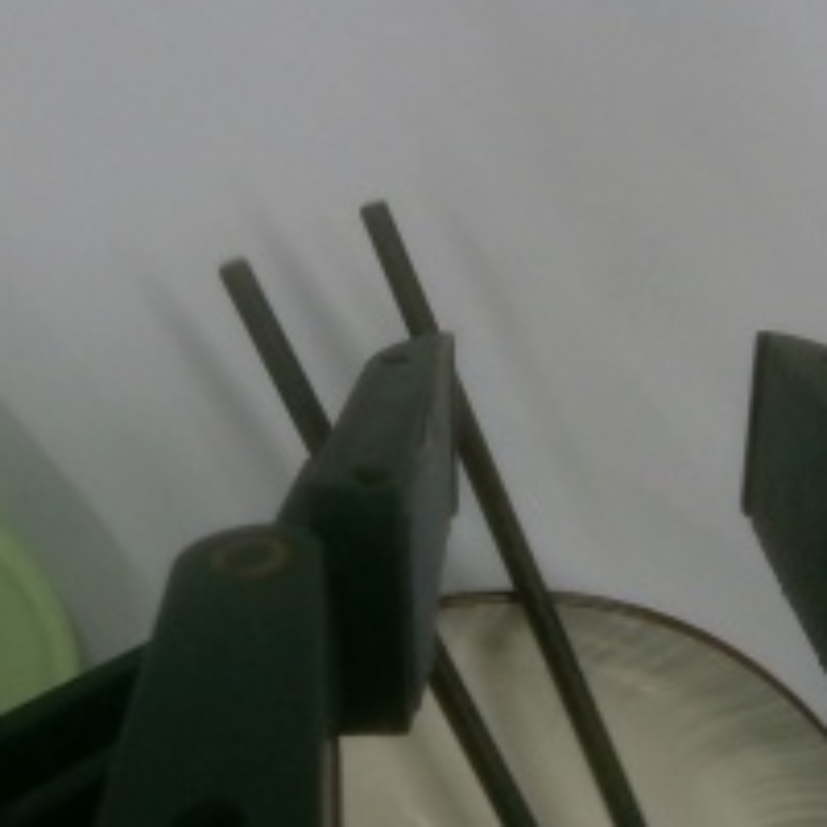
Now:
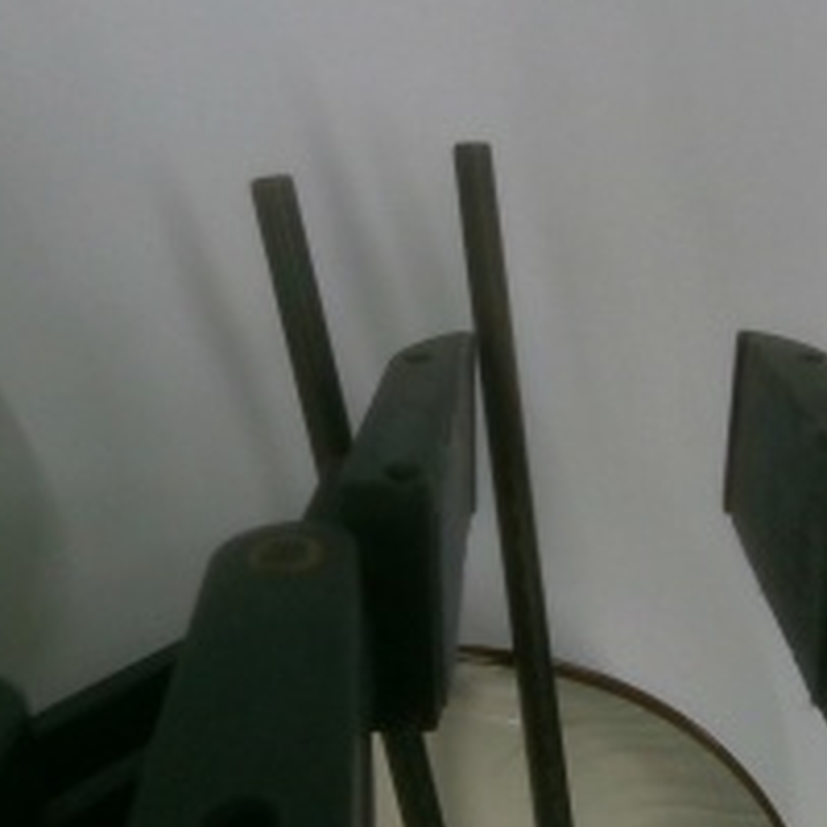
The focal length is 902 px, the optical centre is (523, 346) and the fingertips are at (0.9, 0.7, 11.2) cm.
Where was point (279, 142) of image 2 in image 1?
[234, 239]
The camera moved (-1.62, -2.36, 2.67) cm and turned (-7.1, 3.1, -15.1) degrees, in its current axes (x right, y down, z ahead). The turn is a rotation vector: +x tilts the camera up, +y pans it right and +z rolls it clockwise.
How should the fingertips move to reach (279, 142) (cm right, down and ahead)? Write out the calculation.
Match in image 1: (234, 239)
Lens distortion: small
Corrected for the turn = (234, 239) rotated by (7.1, -3.1, 15.1) degrees = (226, 39)
Disparity in y = 39 − 142 = -103 px
Pixels from centre = 39 − 346 = -307 px
Depth = (focal length × move down − pixels from centre × move ahead) / disparity = (902 × (-2.36) − (-307) × 2.67) / (-103) = (-2128.72 − (-819.69)) / (-103) = -1309.03 / (-103) = 12.7 cm
Right of the camera = (x − centre x) × depth / focal length = (279 − 523) × 12.7 / 902 = -3.4 cm
Down from the camera = (y − centre y) × depth / focal length = (142 − 346) × 12.7 / 902 = -2.9 cm
From the fingertips = (right, down, depth) − fingertips = (-3.4, -2.9, 12.7) − (0.9, 0.7, 11.2) = (-4.3, -3.6, 1.5) cm
If I closed now, would that point be between the fingertips? no
